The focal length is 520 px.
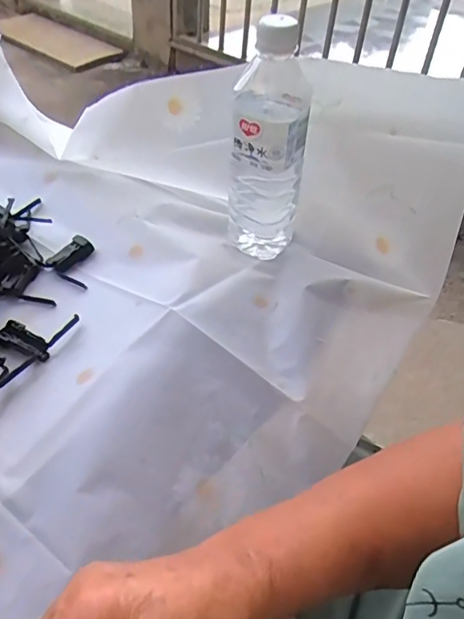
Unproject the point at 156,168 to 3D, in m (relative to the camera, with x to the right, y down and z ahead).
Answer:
(-0.078, -0.145, 0.538)

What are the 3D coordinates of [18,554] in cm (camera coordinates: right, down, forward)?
(-12.9, 14.9, 31.8)

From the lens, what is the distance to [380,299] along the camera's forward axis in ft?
1.492

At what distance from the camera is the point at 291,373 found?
0.410m

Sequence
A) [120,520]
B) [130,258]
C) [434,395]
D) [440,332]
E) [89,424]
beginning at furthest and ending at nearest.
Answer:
[440,332] → [434,395] → [130,258] → [89,424] → [120,520]

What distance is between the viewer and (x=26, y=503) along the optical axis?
13.39 inches

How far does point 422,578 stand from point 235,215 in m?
0.357

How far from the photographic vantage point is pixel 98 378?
15.63 inches

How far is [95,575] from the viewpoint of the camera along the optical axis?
228 mm

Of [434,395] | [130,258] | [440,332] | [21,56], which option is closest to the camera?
[130,258]

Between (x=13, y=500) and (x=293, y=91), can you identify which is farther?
(x=293, y=91)

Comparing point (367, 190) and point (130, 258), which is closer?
point (367, 190)

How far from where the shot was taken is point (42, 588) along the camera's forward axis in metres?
0.302

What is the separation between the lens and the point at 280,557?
0.817ft

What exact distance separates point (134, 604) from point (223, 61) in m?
2.224

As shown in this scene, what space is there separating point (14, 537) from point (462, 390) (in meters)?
0.974

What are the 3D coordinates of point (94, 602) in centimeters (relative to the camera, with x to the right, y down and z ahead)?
(-5.6, 11.9, 21.4)

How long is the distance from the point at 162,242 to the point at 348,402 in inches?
9.16

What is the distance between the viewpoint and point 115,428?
1.208 feet

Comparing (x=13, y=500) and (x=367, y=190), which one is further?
(x=367, y=190)

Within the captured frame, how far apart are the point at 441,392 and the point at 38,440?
91.0 cm

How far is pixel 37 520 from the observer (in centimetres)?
33.1

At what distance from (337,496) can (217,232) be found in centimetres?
31.8
